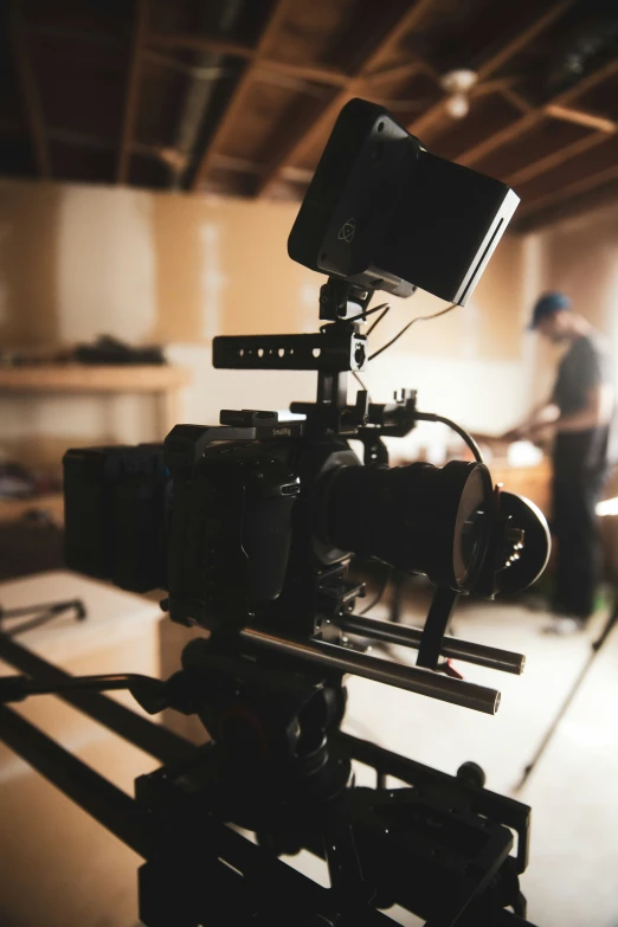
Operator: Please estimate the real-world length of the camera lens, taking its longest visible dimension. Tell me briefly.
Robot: 123 millimetres, roughly.
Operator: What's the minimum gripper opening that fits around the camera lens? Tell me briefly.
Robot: Maybe 79 millimetres.
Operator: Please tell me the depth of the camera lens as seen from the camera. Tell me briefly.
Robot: Around 472 millimetres.
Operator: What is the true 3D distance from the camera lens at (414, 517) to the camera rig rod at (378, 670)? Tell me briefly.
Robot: It's about 108 millimetres.
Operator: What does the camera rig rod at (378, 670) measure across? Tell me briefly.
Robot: 14 millimetres wide.
